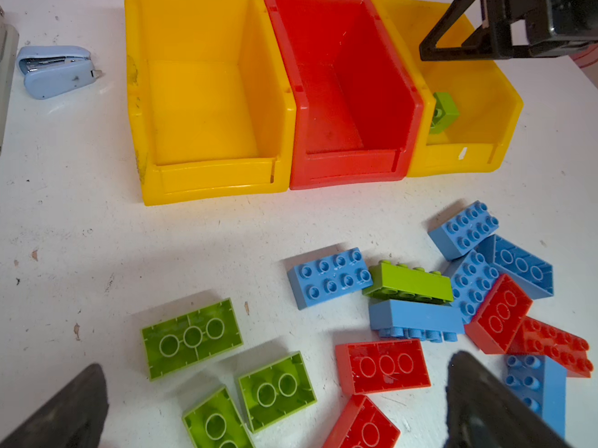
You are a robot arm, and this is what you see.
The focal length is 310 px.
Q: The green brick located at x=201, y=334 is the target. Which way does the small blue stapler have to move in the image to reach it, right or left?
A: right
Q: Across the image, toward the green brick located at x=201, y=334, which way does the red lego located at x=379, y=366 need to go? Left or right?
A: left
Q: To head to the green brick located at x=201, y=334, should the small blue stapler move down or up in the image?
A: down
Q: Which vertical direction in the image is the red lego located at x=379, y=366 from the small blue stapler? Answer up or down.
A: down
